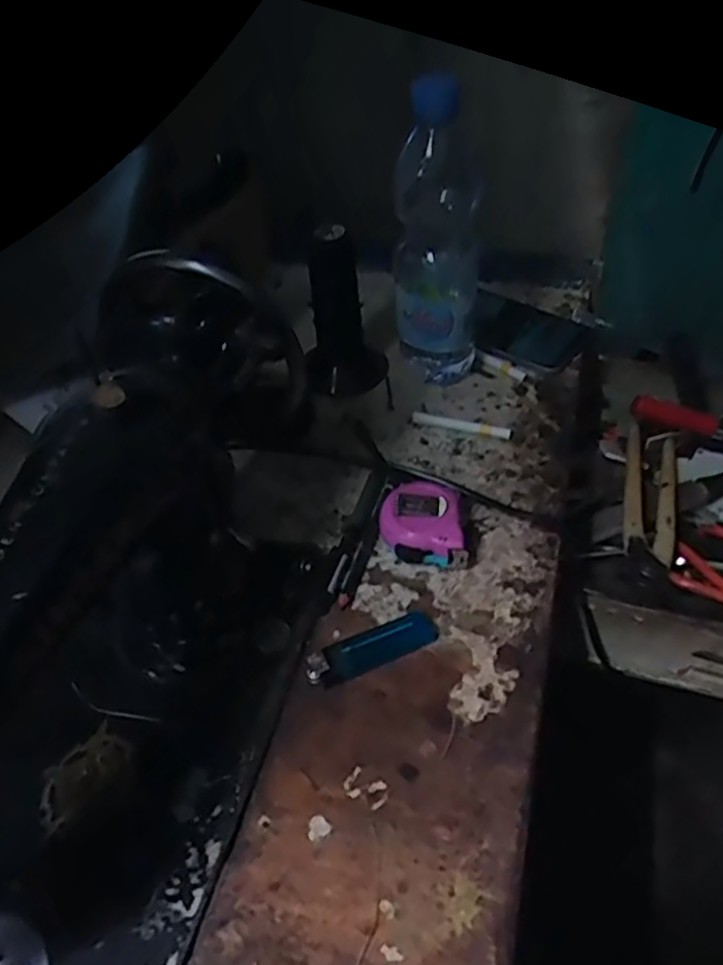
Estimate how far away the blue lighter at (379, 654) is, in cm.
44.8
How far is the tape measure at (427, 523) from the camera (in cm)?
50.1
